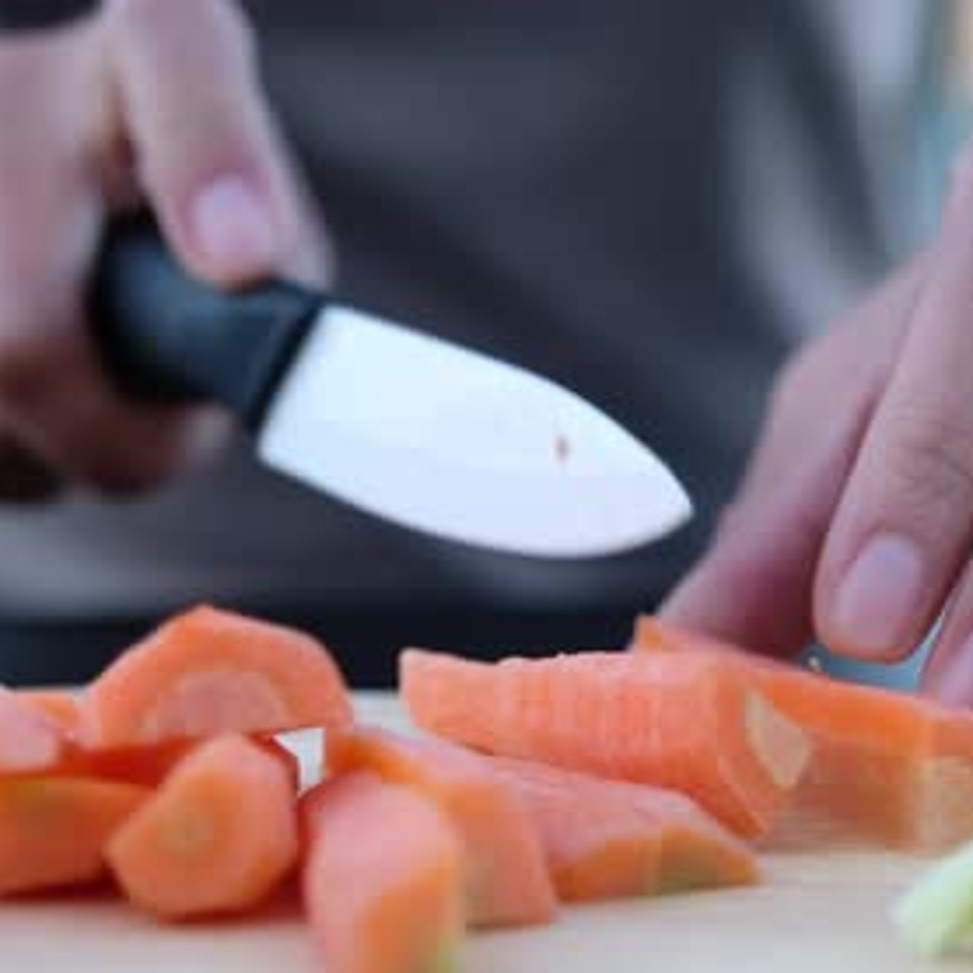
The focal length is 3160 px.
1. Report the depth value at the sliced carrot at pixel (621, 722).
Depth: 47.1 cm.
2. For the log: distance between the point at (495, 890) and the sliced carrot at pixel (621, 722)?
Somewhere around 4.7 cm.
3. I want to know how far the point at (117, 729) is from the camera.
About 44.6 cm from the camera.
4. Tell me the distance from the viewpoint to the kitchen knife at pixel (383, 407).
About 54.5 cm.
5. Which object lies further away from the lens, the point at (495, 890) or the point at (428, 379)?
The point at (428, 379), by depth.
